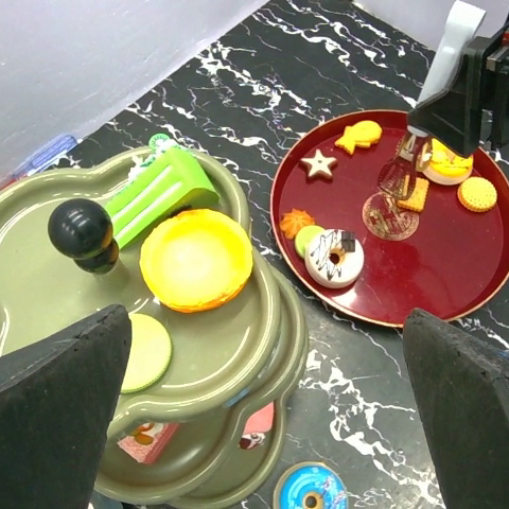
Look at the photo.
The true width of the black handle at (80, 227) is 1.1 inches.
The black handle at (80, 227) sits 8.3 inches from the camera.
